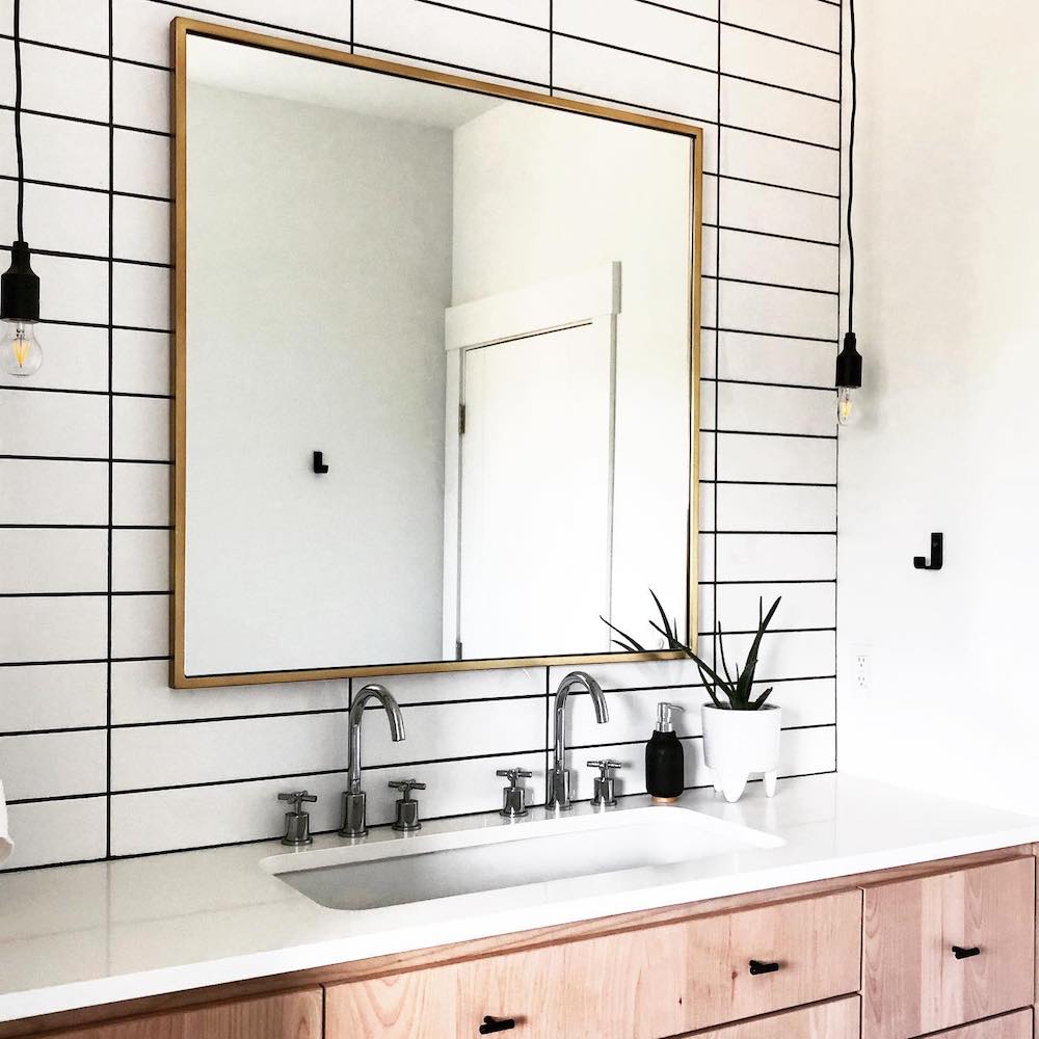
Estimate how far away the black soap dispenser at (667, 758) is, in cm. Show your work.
Edges: (664, 702), (664, 803)
Physical span ≈ 17.8 cm
Apparent span = 803 - 702 = 101 px
Focal length ≈ 1210 px
Distance from the camera = focal length * physical span / apparent span = 1210 * 17.8 / 101 = 213.2 cm
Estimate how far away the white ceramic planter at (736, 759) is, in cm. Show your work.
Edges: (736, 709), (736, 802)
Physical span ≈ 16.1 cm
Apparent span = 802 - 709 = 93 px
Distance from the camera = focal length * physical span / apparent span = 1210 * 16.1 / 93 = 209.5 cm
